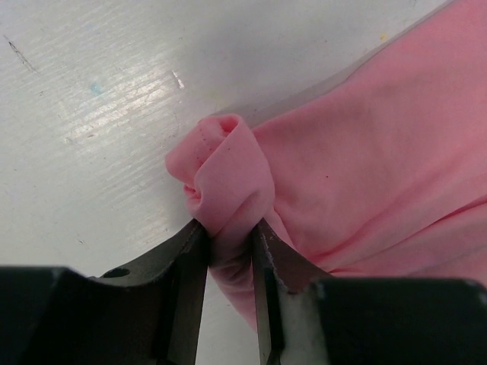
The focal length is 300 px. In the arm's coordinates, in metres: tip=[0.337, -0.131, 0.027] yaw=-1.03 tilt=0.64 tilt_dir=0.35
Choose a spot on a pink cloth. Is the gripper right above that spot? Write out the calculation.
Pink cloth: at (367, 178)
Where the gripper would land: (230, 219)
Gap right in the image ≈ 0.081 m
Gap up in the image ≈ 0.016 m
Image right, in the arm's axes = (cos(yaw), sin(yaw)) = (cos(-1.03), sin(-1.03)) = (0.515, -0.857)
Image up, in the arm's axes = (-sin(yaw), cos(yaw)) = (0.857, 0.515)
Move = gap right × image right + gap up × image up = 0.081 × (0.515, -0.857) + 0.016 × (0.857, 0.515) = (0.055, -0.061) m
Target = tip + move = (0.337, -0.131) + (0.055, -0.061) = (0.392, -0.192) m
Distance to move = √(0.055² + (-0.061)²) = 0.082 m
Lined up (within 0.02 m)? 0.082 ≥ 0.02, so no
